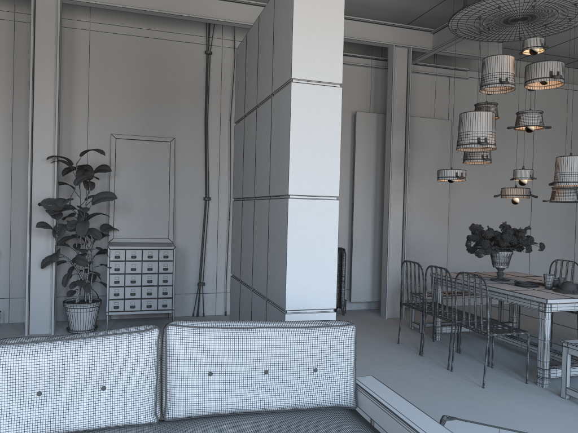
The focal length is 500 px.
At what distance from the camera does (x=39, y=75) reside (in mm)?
5722

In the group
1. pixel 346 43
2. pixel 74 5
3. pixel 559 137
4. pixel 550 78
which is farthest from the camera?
pixel 559 137

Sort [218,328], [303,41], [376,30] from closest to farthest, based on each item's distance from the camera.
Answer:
[218,328]
[303,41]
[376,30]

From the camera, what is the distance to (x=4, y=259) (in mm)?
6230

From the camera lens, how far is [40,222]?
5.37 m

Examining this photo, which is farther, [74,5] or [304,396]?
[74,5]

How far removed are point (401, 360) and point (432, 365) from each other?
0.31m

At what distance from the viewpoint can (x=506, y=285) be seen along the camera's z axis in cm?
513

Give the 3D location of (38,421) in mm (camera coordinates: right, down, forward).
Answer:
(-1069, 874, 2133)

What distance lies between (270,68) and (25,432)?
9.98 ft

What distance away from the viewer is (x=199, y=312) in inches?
274

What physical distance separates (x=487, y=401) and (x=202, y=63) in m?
5.39

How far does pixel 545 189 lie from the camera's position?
874cm

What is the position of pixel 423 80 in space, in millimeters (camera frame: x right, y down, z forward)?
(2131, -2158, 7958)

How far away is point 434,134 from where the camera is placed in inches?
309

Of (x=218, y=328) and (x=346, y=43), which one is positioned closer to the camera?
(x=218, y=328)

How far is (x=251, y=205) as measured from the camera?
461 cm

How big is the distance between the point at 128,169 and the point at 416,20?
4608 millimetres

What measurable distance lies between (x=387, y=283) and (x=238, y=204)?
2907mm

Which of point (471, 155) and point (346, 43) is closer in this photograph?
point (471, 155)

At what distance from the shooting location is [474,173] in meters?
8.28

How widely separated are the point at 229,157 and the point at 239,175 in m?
1.98

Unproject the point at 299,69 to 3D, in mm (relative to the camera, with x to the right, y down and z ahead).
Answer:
(74, -1043, 3537)
